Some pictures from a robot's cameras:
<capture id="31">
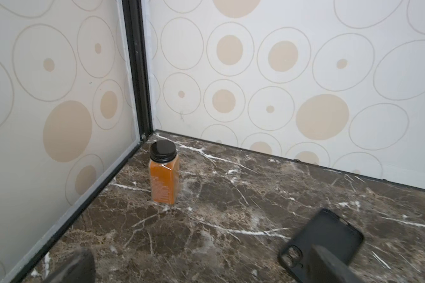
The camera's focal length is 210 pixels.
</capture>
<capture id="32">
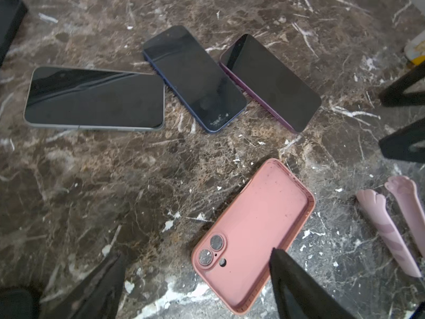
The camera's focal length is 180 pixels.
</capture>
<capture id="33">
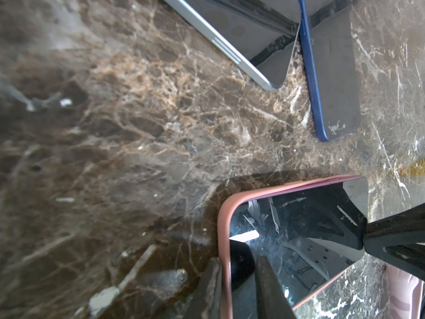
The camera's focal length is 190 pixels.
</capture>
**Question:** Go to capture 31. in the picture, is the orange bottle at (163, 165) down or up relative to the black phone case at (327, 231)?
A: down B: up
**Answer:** B: up

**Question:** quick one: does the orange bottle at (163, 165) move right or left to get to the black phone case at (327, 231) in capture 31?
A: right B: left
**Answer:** A: right

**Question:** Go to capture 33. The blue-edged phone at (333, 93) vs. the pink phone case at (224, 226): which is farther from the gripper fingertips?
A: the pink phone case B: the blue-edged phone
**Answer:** B: the blue-edged phone

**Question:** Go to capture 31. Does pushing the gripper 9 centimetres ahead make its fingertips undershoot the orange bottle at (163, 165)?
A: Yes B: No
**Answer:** A: Yes

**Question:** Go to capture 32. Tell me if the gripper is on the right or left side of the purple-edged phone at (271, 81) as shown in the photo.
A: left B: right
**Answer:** A: left

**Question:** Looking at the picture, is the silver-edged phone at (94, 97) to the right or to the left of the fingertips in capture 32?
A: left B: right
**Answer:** A: left

